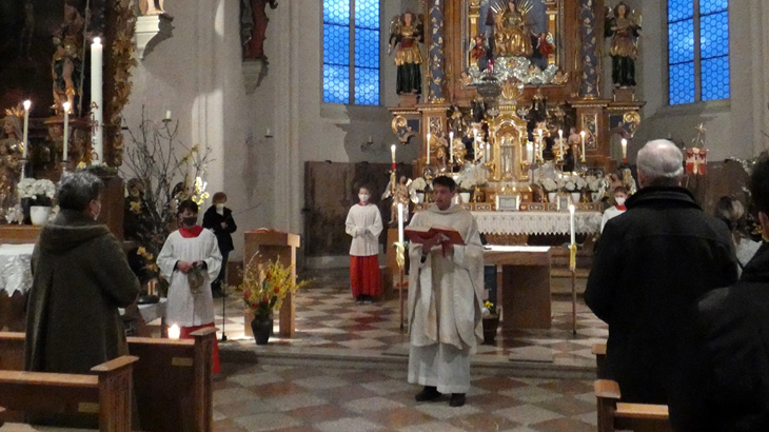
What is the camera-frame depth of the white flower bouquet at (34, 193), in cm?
636.7
